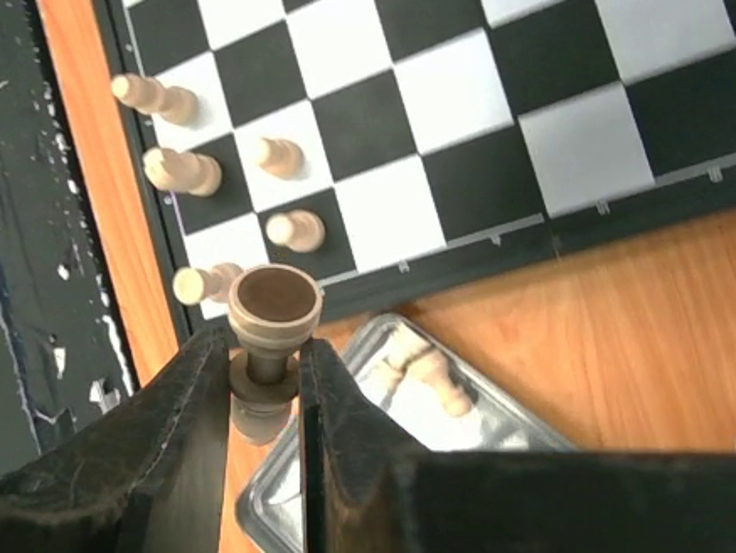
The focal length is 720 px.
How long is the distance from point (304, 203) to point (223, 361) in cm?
16.9

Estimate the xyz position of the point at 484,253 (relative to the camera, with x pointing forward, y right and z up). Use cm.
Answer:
(26.8, 4.1, 0.8)

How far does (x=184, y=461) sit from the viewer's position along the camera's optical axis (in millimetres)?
81

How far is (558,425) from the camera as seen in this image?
11.15 inches

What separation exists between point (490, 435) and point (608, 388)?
0.047 metres

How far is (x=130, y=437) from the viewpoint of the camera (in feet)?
0.283

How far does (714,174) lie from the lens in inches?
9.69

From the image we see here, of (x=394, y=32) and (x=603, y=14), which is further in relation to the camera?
(x=394, y=32)

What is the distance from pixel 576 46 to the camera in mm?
256

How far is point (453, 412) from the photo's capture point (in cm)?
28.3

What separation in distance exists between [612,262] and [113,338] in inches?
8.85

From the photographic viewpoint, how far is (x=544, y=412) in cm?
28.4

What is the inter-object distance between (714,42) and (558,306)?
0.338ft

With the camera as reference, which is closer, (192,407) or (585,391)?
(192,407)

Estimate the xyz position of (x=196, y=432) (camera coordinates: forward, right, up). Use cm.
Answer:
(9.1, -2.2, -2.0)

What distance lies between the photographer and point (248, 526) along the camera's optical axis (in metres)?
0.311

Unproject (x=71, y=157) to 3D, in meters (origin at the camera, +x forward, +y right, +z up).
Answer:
(0.347, -0.148, 0.059)

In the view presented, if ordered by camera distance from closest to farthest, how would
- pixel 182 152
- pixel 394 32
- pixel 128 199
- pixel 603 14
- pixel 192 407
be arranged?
pixel 192 407, pixel 603 14, pixel 394 32, pixel 182 152, pixel 128 199

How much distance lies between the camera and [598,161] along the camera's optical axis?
0.256 meters

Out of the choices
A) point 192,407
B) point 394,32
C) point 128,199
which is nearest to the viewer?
point 192,407

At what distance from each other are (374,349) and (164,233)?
103 millimetres

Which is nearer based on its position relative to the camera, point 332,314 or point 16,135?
point 332,314

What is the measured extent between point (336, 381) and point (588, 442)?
0.195 meters
